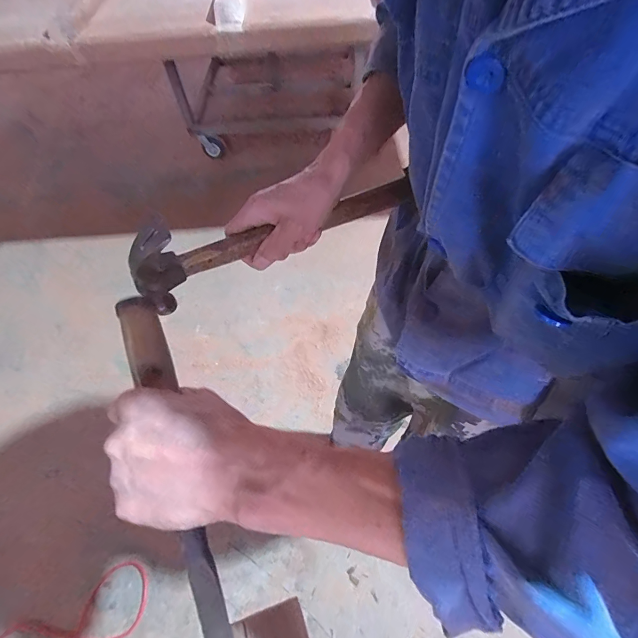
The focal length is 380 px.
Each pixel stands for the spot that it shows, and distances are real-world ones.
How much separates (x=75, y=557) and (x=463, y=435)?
125.0 cm

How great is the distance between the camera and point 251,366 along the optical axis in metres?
1.401

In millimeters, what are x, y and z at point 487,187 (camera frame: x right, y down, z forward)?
(94, -73, 210)

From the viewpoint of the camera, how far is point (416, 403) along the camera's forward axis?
23.35 inches

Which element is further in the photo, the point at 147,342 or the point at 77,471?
the point at 77,471

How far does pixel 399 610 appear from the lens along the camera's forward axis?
970 mm

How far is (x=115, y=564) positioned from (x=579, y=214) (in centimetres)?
134.0

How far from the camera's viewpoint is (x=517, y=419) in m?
0.369

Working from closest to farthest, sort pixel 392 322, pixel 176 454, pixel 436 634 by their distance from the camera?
pixel 176 454 → pixel 392 322 → pixel 436 634

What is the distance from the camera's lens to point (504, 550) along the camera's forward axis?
168 mm

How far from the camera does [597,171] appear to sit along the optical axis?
0.147 meters

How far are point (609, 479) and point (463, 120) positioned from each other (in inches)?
7.14

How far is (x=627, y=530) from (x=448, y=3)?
26.3 centimetres

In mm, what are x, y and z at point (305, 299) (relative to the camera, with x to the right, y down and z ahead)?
(-56, -80, 1584)

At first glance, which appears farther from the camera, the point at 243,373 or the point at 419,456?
the point at 243,373

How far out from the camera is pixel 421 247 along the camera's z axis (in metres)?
0.397

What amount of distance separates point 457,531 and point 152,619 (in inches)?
45.14

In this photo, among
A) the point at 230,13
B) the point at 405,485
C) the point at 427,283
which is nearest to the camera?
the point at 405,485

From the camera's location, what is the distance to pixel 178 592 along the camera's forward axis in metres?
0.983

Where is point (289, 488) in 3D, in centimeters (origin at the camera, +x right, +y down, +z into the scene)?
(-1.6, 9.3, 20.7)

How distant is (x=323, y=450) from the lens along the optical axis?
0.213m

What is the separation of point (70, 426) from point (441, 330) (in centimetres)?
136.5

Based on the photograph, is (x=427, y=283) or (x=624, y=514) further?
(x=427, y=283)
